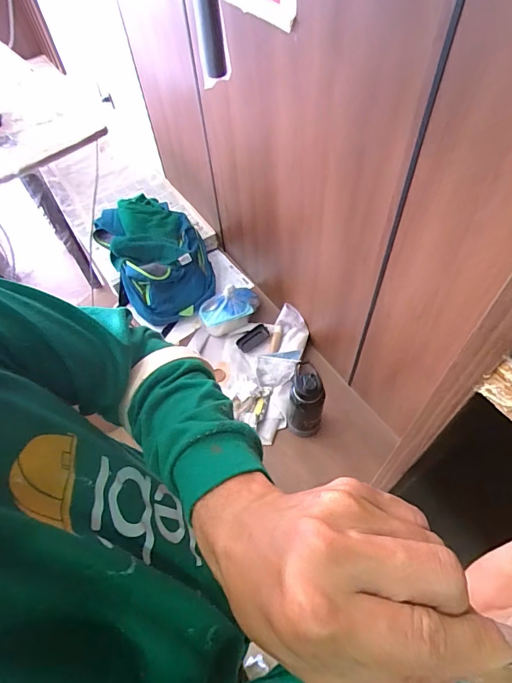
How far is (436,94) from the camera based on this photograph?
0.520m

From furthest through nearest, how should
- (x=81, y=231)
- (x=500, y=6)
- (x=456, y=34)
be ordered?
1. (x=81, y=231)
2. (x=456, y=34)
3. (x=500, y=6)

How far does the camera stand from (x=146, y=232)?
114.9cm

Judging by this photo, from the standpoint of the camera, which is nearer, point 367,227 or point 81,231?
point 367,227

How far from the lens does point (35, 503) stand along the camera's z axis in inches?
8.73

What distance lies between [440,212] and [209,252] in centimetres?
91.5

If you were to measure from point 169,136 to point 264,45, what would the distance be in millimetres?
736

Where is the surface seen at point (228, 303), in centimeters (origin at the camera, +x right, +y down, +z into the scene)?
(-8.3, -11.4, 122.1)

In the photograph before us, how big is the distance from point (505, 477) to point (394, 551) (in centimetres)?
57.6

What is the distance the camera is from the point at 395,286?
0.793m

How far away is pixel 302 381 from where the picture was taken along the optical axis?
93.2cm

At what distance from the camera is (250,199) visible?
47.92 inches

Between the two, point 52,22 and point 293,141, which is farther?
point 52,22

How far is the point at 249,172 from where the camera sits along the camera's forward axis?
3.793 feet

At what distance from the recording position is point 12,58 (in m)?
1.439

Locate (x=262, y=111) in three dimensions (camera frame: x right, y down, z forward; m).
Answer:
(0.015, -0.539, 0.962)

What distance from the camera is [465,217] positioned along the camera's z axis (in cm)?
57.3

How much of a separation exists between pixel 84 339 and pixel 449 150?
0.512 m

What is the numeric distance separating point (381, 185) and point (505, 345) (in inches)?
22.25

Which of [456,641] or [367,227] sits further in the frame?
[367,227]

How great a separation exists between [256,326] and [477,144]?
0.823 meters

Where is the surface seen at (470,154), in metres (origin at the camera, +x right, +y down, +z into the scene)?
(0.268, -0.234, 0.511)

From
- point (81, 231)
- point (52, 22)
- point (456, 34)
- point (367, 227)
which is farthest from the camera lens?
point (52, 22)
